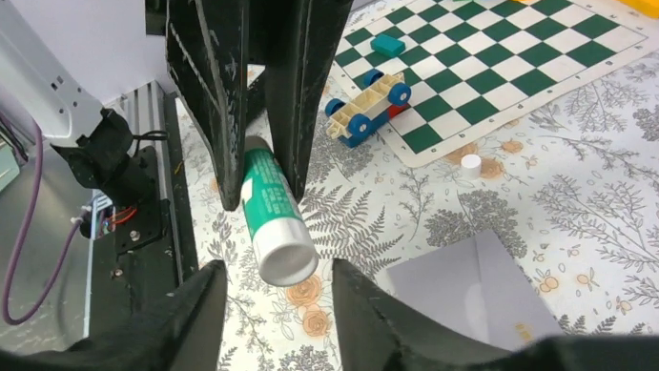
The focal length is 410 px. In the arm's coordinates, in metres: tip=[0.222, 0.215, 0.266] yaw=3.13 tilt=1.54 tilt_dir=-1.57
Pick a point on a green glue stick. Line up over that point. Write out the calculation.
Green glue stick: at (283, 246)
Where the gripper would land: (278, 268)
Error right in the image ≈ 0.011 m
Error up in the image ≈ -0.009 m (as if seen from straight overhead; perspective puts the point's pixel above the landing spot)
Image right, in the arm's axes = (cos(yaw), sin(yaw)) = (cos(3.13), sin(3.13)) = (-1.000, 0.012)
Image up, in the arm's axes = (-sin(yaw), cos(yaw)) = (-0.012, -1.000)
Move = error right × image right + error up × image up = 0.011 × (-1.000, 0.012) + (-0.009) × (-0.012, -1.000) = (-0.011, 0.009) m
Target = tip + move = (0.222, 0.215) + (-0.011, 0.009) = (0.211, 0.224) m
Length of the move = √((-0.011)² + 0.009²) = 0.014 m
Lined up already (within 0.02 m)? 0.014 < 0.02, so yes
